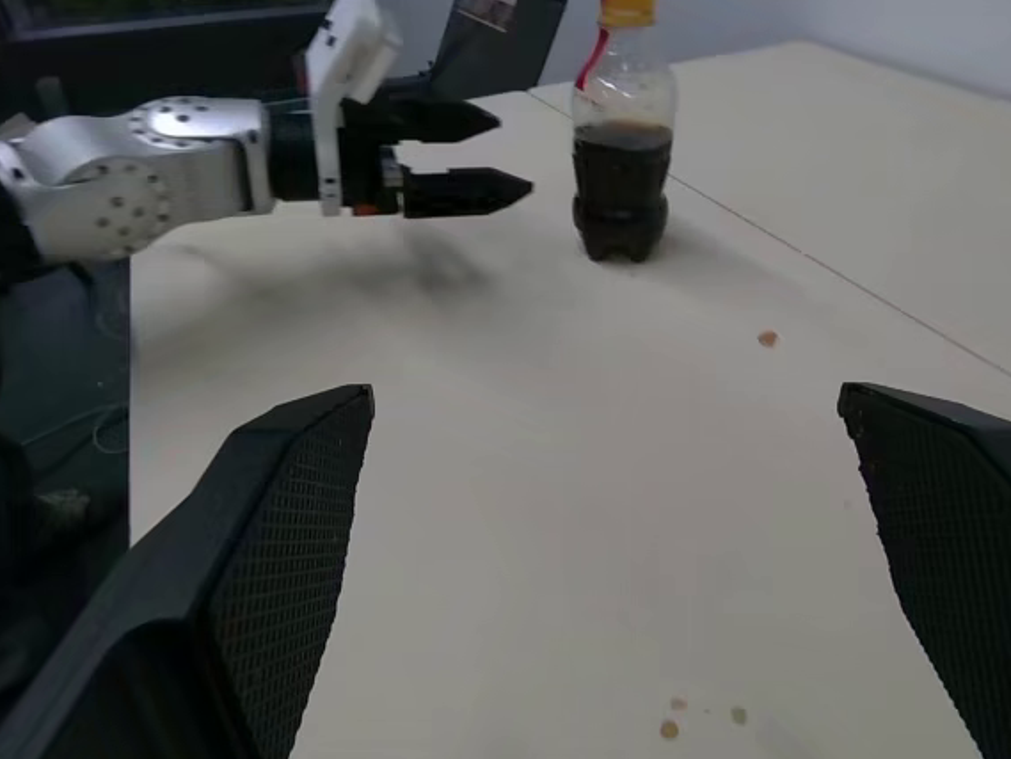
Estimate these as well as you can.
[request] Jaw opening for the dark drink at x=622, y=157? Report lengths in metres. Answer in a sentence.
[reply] From the image, the width of the dark drink at x=622, y=157 is estimated at 0.050 metres.
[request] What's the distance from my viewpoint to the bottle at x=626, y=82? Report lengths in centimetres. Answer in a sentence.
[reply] The camera is separated from the bottle at x=626, y=82 by 38.7 centimetres.
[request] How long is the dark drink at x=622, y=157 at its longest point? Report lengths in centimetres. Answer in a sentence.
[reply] The physical length of the dark drink at x=622, y=157 comes to roughly 8.2 centimetres.
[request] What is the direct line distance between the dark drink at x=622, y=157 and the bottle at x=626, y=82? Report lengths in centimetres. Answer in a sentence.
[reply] Going straight from the dark drink at x=622, y=157 to the bottle at x=626, y=82 covers 4.1 centimetres.
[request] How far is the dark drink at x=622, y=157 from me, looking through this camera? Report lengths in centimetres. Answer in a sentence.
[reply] Measured from the camera, the dark drink at x=622, y=157 is 39.9 centimetres away.
